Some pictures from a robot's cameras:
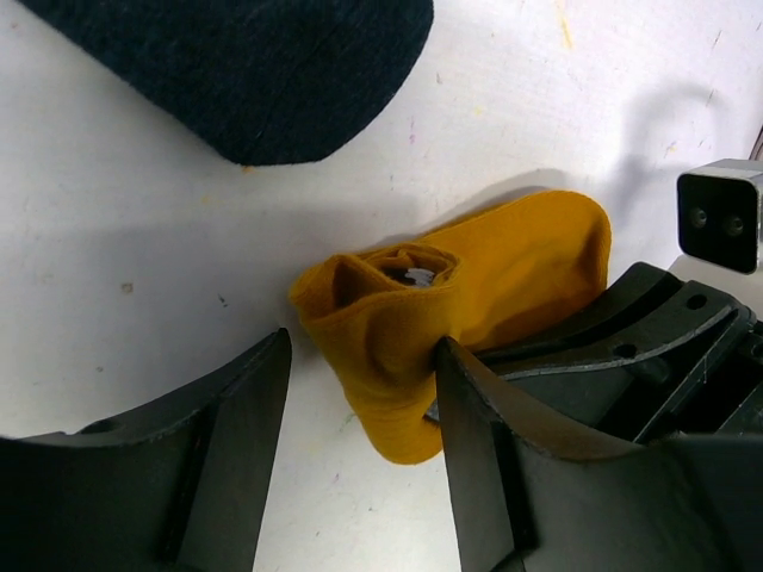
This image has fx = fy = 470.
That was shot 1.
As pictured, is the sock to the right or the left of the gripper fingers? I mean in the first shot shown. Right
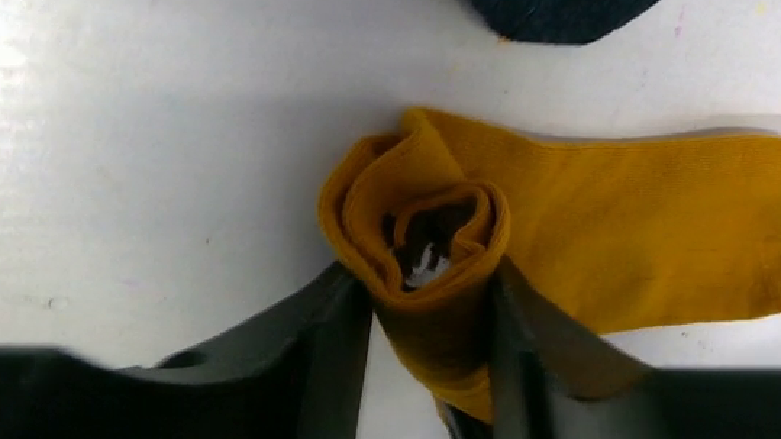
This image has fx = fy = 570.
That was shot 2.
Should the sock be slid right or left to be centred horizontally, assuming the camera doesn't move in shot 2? Left
